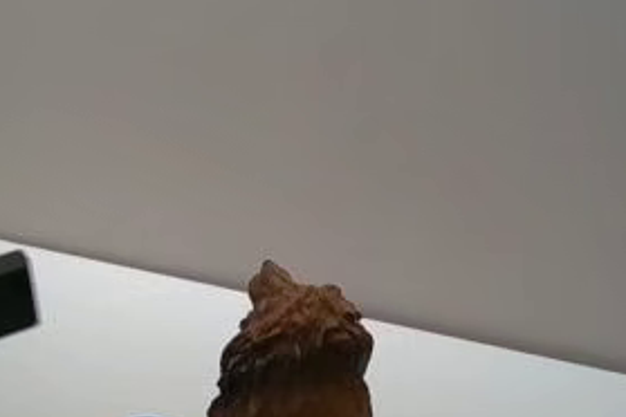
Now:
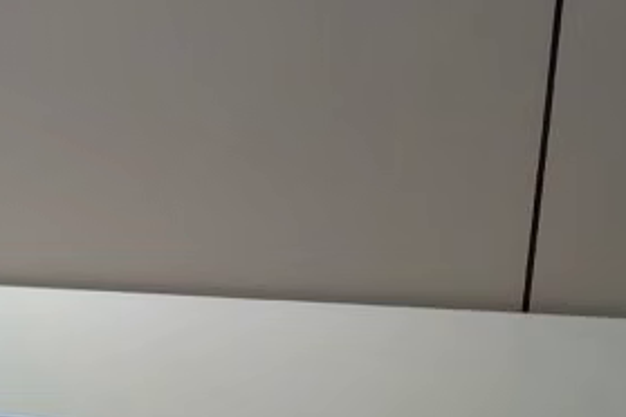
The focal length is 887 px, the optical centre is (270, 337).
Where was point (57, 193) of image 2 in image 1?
[423, 228]
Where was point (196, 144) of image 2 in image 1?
[589, 197]
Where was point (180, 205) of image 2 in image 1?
[556, 259]
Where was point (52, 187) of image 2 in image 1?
[420, 221]
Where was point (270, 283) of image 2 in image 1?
out of view
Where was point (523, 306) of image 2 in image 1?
out of view
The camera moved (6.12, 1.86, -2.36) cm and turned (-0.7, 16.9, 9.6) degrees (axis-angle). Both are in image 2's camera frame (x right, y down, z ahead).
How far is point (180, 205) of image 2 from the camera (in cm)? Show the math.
Same point in image 1: (556, 259)
Lens distortion: small
Without the rotation = (556, 259) rotated by (0.7, -16.9, -9.6) degrees = (270, 229)
Parallax in x = 270 - 180 = 90 px
Pixels from centre = 270 - 270 = 0 px
Depth = (focal length * move right - pixels from centre * move ahead) / parallax = (887 * 6.12 - 0 * (-2.36)) / 90 = (5428.44 - 0) / 90 = 5428.44 / 90 = 60.3 cm
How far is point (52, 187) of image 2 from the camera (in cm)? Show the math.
Same point in image 1: (420, 221)
Lens distortion: small
Without the rotation = (420, 221) rotated by (0.7, -16.9, -9.6) degrees = (135, 209)
Parallax in x = 135 - 52 = 83 px
Pixels from centre = 135 - 270 = -135 px
Depth = (focal length * move right - pixels from centre * move ahead) / parallax = (887 * 6.12 - (-135) * (-2.36)) / 83 = (5428.44 - 318.6) / 83 = 5109.84 / 83 = 61.6 cm
